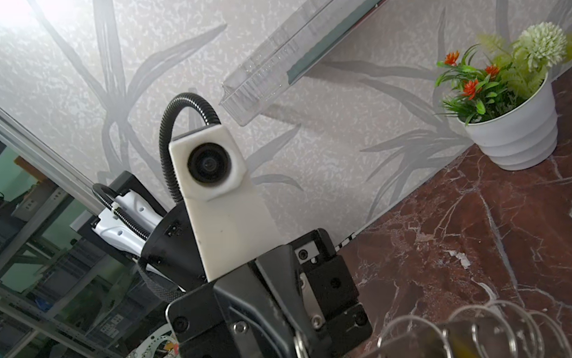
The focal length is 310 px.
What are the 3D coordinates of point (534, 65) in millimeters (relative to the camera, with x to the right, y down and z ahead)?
(358, -152, 430)

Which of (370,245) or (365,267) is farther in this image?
(370,245)

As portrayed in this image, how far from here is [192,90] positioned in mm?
671

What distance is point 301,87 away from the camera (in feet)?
2.19

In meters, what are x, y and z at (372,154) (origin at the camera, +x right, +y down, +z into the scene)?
(0.203, -0.052, 0.716)

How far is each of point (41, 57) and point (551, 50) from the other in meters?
0.86

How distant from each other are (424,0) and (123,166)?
27.68 inches

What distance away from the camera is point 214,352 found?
0.557ft

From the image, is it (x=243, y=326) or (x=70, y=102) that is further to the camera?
(x=70, y=102)

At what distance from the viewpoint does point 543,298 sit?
334 mm

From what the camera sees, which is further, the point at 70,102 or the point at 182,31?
the point at 70,102

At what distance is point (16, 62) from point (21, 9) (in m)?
0.09

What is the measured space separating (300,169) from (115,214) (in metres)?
0.42

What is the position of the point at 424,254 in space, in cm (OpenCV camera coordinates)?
(23.8, 12.2, 50.6)

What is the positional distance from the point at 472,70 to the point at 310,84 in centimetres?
31.1

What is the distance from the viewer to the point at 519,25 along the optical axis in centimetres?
61.4

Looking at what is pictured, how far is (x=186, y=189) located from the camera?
0.17 m

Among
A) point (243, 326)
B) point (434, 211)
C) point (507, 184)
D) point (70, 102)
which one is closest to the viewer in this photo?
point (243, 326)

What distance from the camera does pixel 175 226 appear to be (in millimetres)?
248

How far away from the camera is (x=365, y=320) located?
17.7 cm

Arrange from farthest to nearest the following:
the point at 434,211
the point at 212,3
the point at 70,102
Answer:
1. the point at 70,102
2. the point at 212,3
3. the point at 434,211

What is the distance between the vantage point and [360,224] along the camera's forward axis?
0.78 meters

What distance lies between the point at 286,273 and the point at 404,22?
0.62 m
